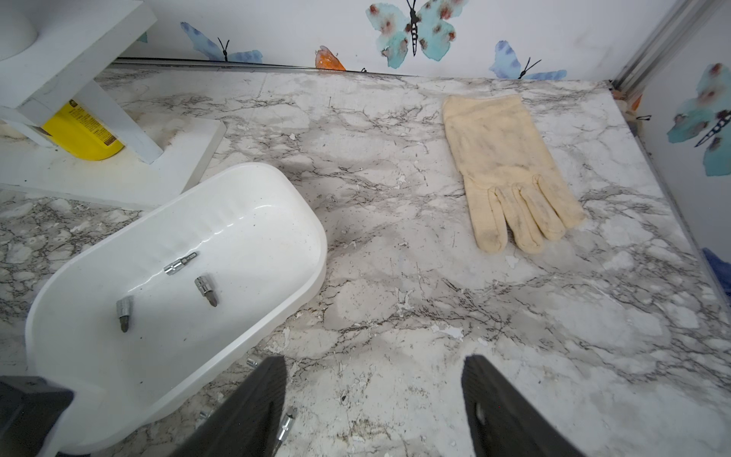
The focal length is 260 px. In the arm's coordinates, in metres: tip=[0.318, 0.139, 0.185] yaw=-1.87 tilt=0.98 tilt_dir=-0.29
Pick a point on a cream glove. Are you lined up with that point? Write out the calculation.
Cream glove: at (509, 171)
Spot straight below the gripper: (372, 379)
Offset right in the picture ≈ 0.183 m
Offset up in the picture ≈ 0.226 m
Picture right, in the arm's axes = (cos(yaw), sin(yaw)) = (cos(-1.87), sin(-1.87)) = (-0.295, -0.956)
Picture up, in the arm's axes = (-sin(yaw), cos(yaw)) = (0.956, -0.295)
Move = offset right × picture right + offset up × picture up = 0.183 × (-0.295, -0.956) + 0.226 × (0.956, -0.295) = (0.162, -0.242) m
Target = tip + move = (0.318, 0.139) + (0.162, -0.242) = (0.480, -0.103) m
Length of the move = √(0.162² + (-0.242)²) = 0.291 m
Lined up (within 0.02 m)? 0.291 ≥ 0.02, so no
